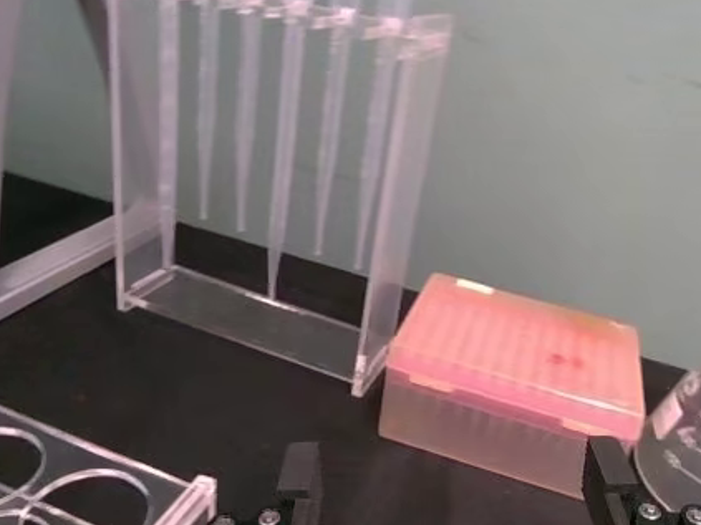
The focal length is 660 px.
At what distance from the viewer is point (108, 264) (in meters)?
0.438

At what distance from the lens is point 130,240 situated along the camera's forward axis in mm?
381

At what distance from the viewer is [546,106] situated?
638 millimetres

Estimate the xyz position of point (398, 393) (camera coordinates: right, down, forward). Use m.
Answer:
(0.023, 0.062, 0.307)

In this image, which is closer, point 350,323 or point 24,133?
point 350,323

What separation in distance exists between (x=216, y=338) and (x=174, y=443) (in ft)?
0.263

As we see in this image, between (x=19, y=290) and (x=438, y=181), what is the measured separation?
46.0 cm

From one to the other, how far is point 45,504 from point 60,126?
72.7cm

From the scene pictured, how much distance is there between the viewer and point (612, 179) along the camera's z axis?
25.30 inches

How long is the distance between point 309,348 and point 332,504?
0.345ft

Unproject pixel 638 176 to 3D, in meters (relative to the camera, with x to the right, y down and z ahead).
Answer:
(0.289, -0.086, 0.631)

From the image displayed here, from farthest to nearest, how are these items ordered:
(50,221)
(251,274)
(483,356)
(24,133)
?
(24,133), (50,221), (251,274), (483,356)

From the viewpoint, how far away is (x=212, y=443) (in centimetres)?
30.5

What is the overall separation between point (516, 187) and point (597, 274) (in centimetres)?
13.1

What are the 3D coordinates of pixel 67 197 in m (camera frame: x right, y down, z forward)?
(-0.220, -0.051, 0.528)

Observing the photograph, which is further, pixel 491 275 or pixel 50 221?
pixel 491 275

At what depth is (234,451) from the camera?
0.989ft

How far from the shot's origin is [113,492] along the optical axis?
10.82 inches

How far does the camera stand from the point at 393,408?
311 millimetres

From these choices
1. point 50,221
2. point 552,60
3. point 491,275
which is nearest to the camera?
point 50,221

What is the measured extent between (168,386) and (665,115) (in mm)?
513

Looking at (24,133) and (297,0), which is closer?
(297,0)

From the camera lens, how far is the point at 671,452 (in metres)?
0.284
